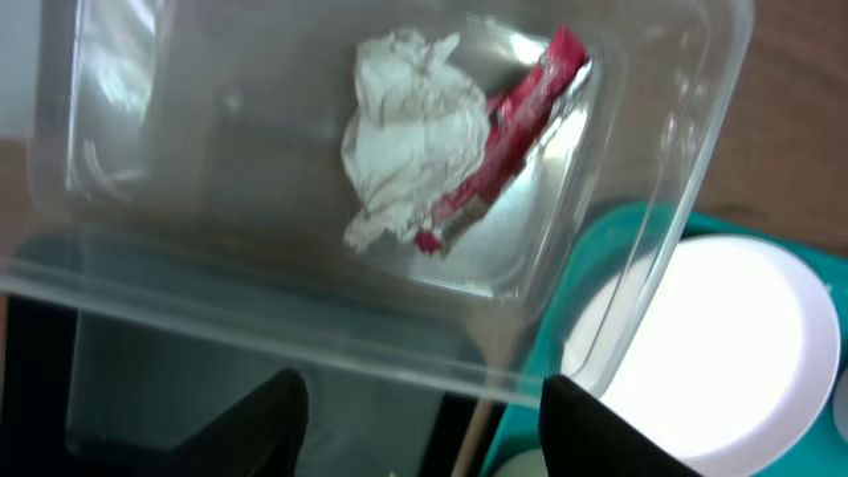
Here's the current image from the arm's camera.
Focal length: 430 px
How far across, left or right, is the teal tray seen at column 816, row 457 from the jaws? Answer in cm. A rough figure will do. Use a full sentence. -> With respect to the gripper tips, the lateral displacement of the teal tray seen at column 816, row 457 is 30cm right.
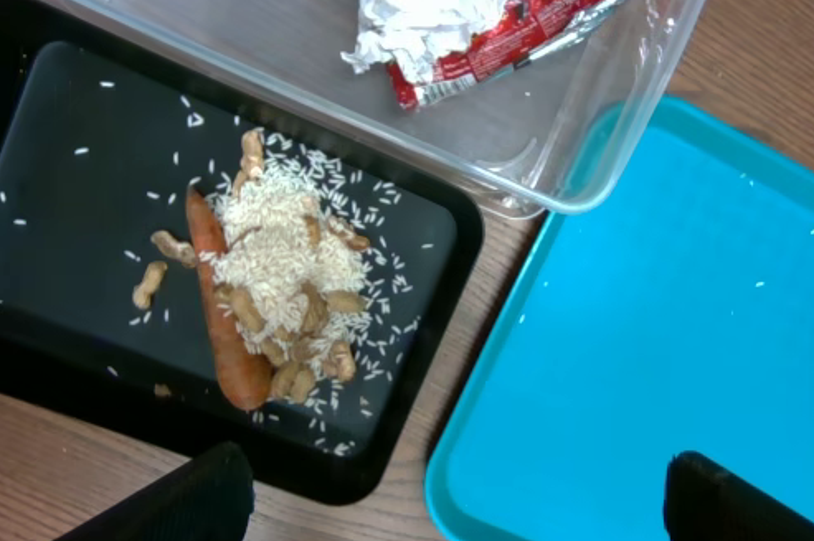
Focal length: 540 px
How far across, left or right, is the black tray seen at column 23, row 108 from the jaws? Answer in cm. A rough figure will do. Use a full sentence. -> With respect to the gripper tips, the lateral displacement of the black tray seen at column 23, row 108 is 24cm left.
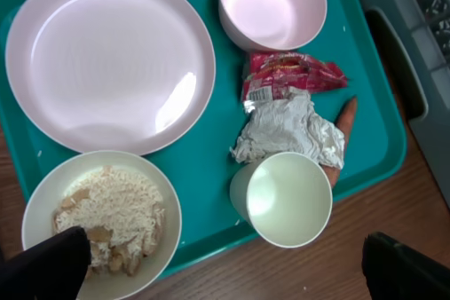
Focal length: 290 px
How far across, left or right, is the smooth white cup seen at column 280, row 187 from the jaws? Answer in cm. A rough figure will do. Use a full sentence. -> With respect to the gripper tips, the lateral displacement of the smooth white cup seen at column 280, row 187 is 6cm right.
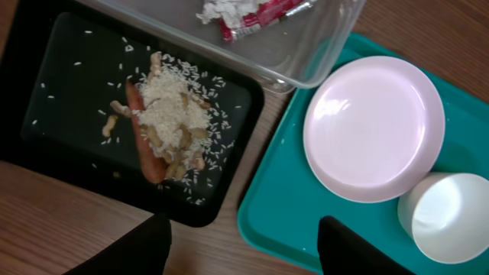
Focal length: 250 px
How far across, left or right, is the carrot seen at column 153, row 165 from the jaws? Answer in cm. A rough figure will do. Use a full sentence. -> With respect to the gripper tips, the lateral displacement of the carrot seen at column 153, row 165 is 11cm left.
